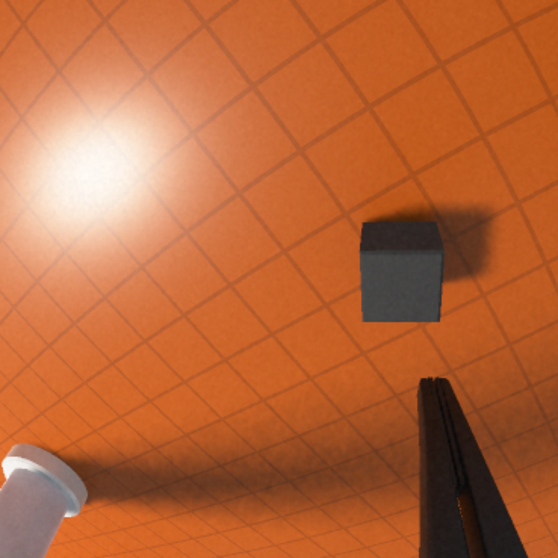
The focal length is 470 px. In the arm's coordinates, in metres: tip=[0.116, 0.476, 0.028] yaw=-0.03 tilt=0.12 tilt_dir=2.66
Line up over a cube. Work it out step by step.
Cube: pixel (401, 271)
Going straight down, the gripper lands at: (418, 276)
Gap right in the image ≈ -0.008 m
Gap up in the image ≈ 0.002 m
Image right, in the arm's axes = (cos(yaw), sin(yaw)) = (cos(-0.03), sin(-0.03)) = (1.000, -0.030)
Image up, in the arm's axes = (-sin(yaw), cos(yaw)) = (0.030, 1.000)
Move = gap right × image right + gap up × image up = -0.008 × (1.000, -0.030) + 0.002 × (0.030, 1.000) = (-0.008, 0.002) m
New position = tip + move = (0.116, 0.476) + (-0.008, 0.002) = (0.108, 0.478) m
Length of the move = √((-0.008)² + 0.002²) = 0.008 m
Lined up before moving (within 0.02 m)? 0.008 < 0.02, so yes
